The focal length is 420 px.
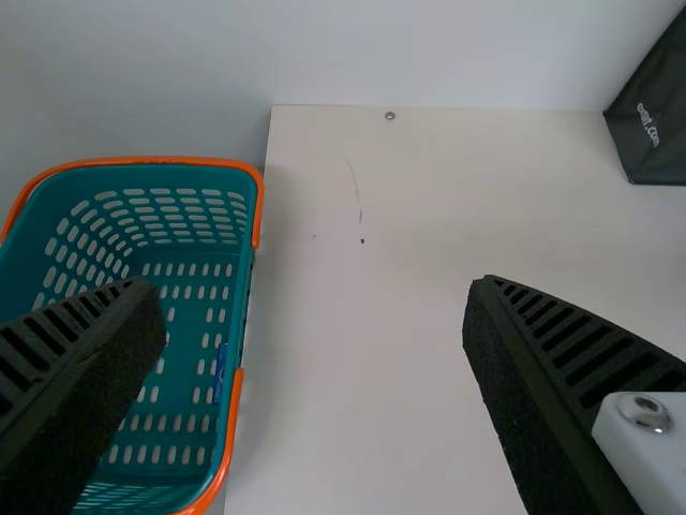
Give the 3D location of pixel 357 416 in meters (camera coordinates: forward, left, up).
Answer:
(0.414, -0.014, -0.165)

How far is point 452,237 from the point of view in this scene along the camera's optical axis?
0.51 meters

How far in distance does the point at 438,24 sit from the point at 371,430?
0.47 meters

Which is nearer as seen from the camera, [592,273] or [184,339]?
[592,273]

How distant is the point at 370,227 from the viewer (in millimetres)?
514

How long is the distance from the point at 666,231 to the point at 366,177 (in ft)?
1.25

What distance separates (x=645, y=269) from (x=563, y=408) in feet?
1.73

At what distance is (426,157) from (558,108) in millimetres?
224

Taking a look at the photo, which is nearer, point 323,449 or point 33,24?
point 323,449

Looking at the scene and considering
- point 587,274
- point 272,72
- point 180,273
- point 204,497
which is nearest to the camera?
point 204,497

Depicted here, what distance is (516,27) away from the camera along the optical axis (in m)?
0.50

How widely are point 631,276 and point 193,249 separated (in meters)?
0.59

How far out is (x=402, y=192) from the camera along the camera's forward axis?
53.7 centimetres

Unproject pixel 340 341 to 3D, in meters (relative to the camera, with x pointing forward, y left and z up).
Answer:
(0.449, 0.003, -0.097)

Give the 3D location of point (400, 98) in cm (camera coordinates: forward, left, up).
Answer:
(59.3, -8.1, 21.7)

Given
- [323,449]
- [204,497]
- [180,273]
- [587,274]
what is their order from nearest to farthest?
[204,497] → [323,449] → [587,274] → [180,273]

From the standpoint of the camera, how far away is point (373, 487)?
38.6cm

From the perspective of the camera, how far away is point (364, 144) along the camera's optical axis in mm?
574

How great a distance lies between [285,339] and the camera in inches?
17.72

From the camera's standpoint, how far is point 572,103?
23.57 inches

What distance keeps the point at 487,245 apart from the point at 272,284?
0.26 m

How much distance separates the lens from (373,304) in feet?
1.54

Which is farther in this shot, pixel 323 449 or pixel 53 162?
pixel 53 162
